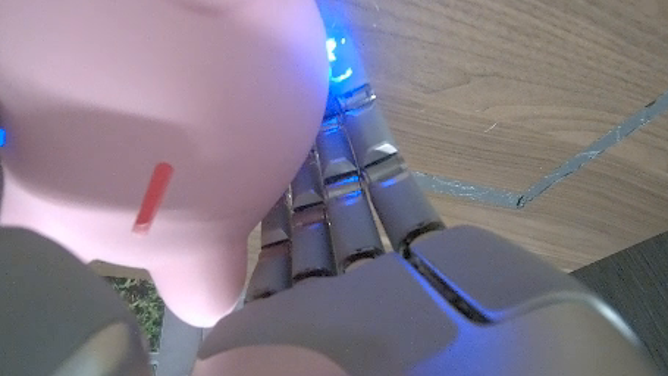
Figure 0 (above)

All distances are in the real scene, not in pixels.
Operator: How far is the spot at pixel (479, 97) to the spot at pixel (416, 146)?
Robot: 42 millimeters
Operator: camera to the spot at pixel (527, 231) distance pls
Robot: 313 millimeters
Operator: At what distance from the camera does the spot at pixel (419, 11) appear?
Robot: 157 millimeters
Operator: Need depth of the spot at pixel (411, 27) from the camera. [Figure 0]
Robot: 162 millimeters
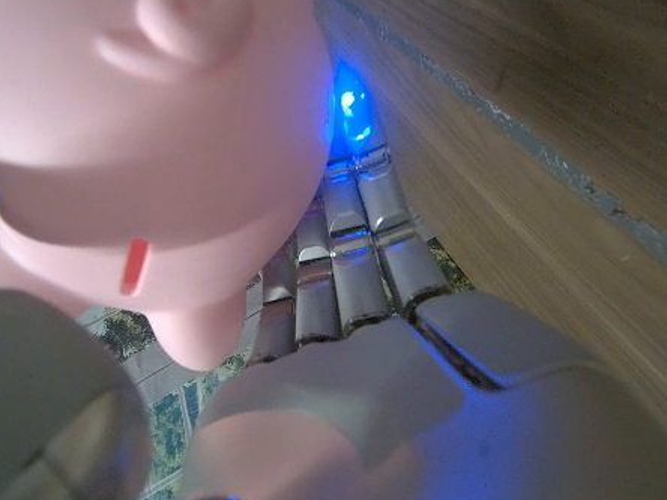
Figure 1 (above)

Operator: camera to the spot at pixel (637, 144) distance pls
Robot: 241 millimeters
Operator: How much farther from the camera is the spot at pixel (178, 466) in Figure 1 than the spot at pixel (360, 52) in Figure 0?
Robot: 295 millimeters
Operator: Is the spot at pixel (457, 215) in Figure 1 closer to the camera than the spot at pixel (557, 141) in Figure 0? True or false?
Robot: False
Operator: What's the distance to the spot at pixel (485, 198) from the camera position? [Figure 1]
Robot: 416 millimeters
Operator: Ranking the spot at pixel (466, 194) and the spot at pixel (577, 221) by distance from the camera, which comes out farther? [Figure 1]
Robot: The spot at pixel (466, 194)
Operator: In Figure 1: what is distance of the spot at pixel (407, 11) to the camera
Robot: 399 millimeters
